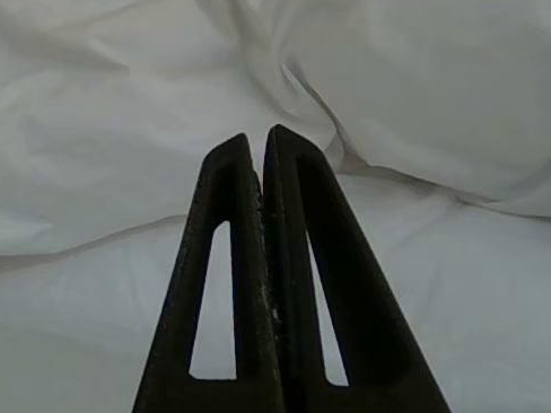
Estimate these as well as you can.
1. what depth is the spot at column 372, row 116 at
It's 51.6 centimetres away.
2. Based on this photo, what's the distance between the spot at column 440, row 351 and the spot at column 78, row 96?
About 27.4 centimetres, straight-line.
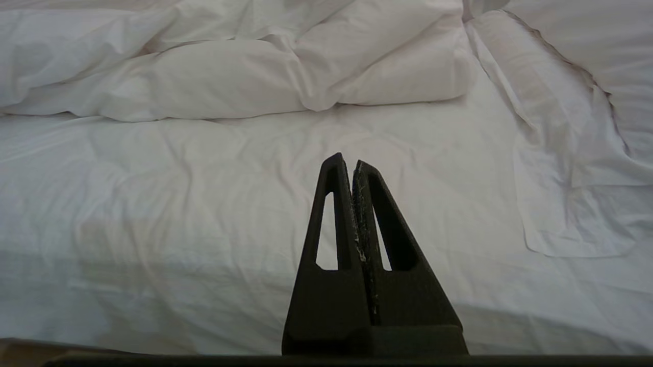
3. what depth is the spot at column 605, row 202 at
It's 42.7 centimetres away.
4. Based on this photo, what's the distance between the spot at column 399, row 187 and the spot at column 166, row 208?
About 32.8 centimetres, straight-line.
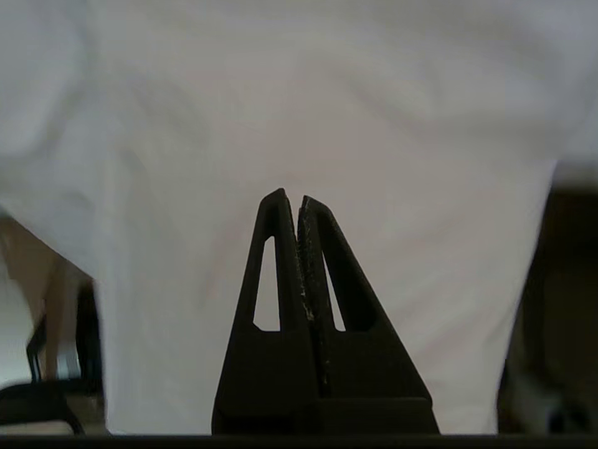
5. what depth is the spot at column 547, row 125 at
It's 29.3 centimetres away.
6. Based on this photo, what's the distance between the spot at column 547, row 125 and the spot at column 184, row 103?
About 24.7 centimetres, straight-line.
